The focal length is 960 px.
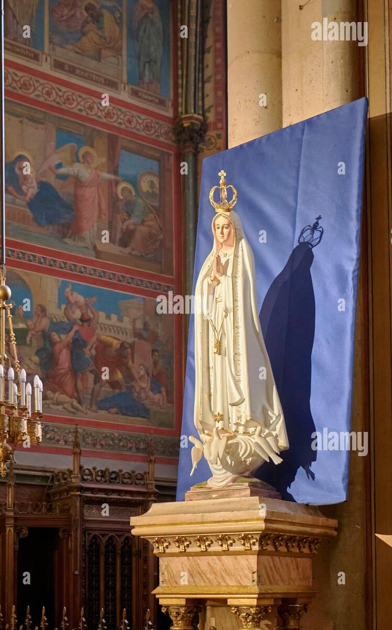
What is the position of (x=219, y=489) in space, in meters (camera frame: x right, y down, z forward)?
(0.12, 0.93, 5.11)

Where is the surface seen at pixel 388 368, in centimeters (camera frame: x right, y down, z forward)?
(110, 30, 553)

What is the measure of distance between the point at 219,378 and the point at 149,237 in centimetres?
1129

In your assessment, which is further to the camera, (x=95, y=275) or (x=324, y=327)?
(x=95, y=275)

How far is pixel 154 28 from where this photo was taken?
17.4m

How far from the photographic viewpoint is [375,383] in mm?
5558

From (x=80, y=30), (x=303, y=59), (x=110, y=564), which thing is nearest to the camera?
(x=303, y=59)

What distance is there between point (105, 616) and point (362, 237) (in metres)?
8.88

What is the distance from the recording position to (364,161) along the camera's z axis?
5.75 m

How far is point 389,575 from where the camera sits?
17.1 feet

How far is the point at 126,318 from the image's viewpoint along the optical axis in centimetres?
1572

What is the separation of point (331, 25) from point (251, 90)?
71 cm

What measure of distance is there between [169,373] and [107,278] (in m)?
1.95

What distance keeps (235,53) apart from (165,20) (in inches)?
457

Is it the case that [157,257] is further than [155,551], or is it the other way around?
[157,257]

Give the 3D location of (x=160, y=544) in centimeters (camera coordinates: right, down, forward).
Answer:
(-19, 123, 515)

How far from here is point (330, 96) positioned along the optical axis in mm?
5946

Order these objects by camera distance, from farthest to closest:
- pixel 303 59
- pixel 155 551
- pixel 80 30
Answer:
pixel 80 30 > pixel 303 59 > pixel 155 551

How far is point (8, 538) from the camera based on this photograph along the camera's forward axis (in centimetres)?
1265

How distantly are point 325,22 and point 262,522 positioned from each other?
3222 mm

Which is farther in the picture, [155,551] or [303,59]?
[303,59]

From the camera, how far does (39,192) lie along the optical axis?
14926mm

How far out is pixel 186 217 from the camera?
55.6 feet
